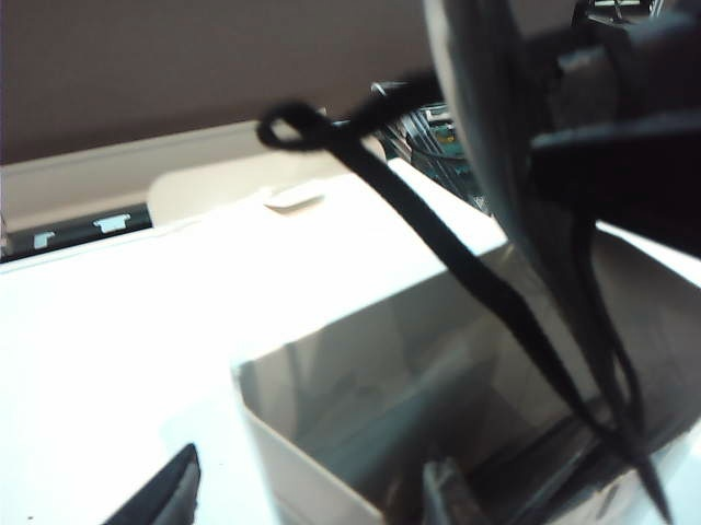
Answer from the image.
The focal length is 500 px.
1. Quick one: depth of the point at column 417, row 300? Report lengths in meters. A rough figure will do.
Roughly 0.18 meters.
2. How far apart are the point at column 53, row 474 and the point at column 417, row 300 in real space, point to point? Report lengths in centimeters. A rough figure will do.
Roughly 26 centimeters.
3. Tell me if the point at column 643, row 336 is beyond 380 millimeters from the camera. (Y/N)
N.
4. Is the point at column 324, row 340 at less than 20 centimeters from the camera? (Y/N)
Y.
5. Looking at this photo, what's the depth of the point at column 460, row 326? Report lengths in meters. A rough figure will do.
Roughly 0.20 meters.
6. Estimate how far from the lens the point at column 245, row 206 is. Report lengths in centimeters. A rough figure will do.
Roughly 21 centimeters.
